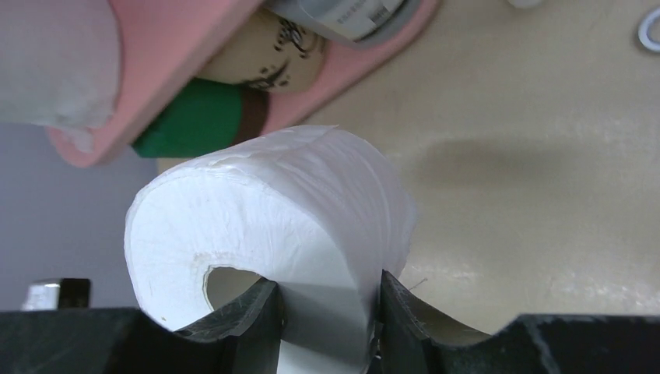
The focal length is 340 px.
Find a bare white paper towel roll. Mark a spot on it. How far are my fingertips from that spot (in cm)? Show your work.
Where the fingertips would meet: pixel (330, 274), depth: about 14.6 cm
Bare white paper towel roll: pixel (287, 206), depth: about 10.7 cm
Forward = object depth - fingertip depth = 10.7 - 14.6 = -3.9 cm
Right of the fingertips: about -1.3 cm
Down from the fingertips: about -3.1 cm
Straight-line distance = sqrt(forward^2 + right^2 + down^2) = sqrt((-3.9)^2 + (-1.3)^2 + (-3.1)^2) = 5.1 cm
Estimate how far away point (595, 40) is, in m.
0.252
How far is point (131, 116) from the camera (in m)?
0.261
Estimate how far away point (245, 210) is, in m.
0.113
